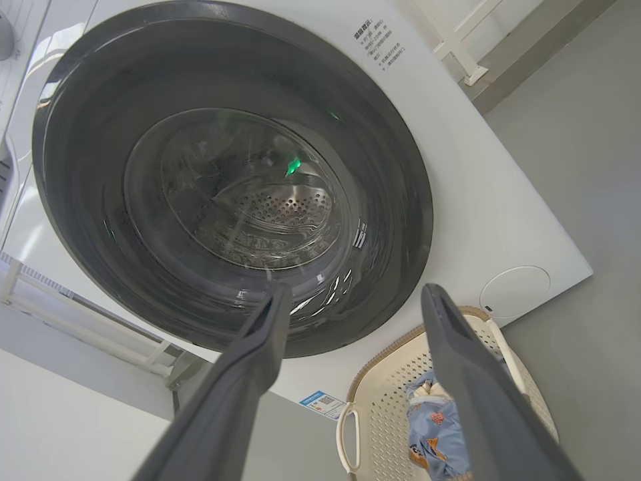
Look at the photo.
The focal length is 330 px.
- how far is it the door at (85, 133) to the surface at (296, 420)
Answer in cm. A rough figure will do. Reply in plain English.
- ~75 cm
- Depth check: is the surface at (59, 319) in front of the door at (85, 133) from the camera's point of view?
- no
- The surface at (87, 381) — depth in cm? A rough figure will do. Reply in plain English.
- Roughly 149 cm from the viewpoint.
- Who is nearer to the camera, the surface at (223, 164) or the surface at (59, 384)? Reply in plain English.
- The surface at (223, 164) is in front.
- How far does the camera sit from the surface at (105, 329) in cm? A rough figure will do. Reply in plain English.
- 161 cm.
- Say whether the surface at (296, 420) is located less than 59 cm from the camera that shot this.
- no
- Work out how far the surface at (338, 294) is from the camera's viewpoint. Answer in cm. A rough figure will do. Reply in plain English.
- Roughly 45 cm from the viewpoint.
